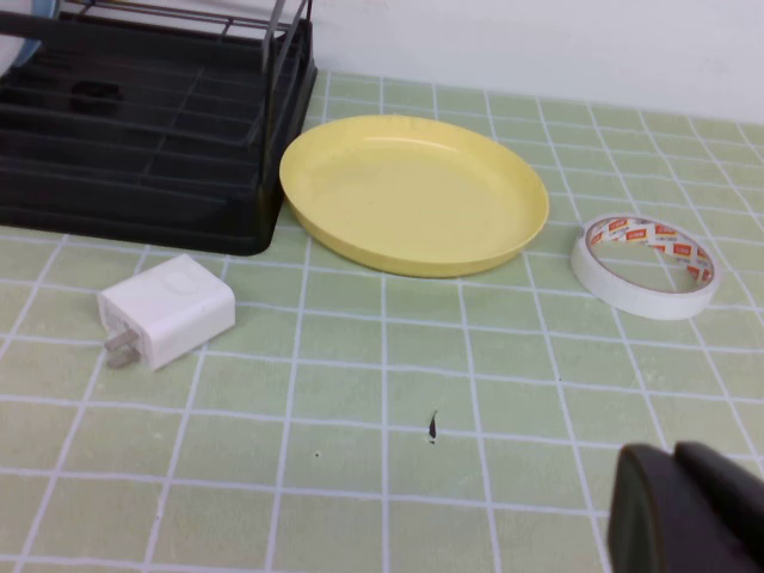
Does the white charger appear to the left or to the right of the plate at <410, 196> in the frame?
A) left
B) right
A

which direction in depth does the plate at <410, 196> travel to get to the white charger: farther from the camera or closer to it?
A) farther
B) closer
B

From the camera's view, to reach the plate at <410, 196>, which way must the rack at <147, 131> travel horizontally?
A) left
B) right
B

With respect to the picture, does the rack at <147, 131> head down or up to reach the white charger?
A) up
B) down
B

in the picture, is the white charger down or up relative to the plate at <410, 196>?
A) up
B) down
B

With the gripper fingers opening to 4 inches, is the white charger too wide to fit between them?
A) No
B) Yes
A

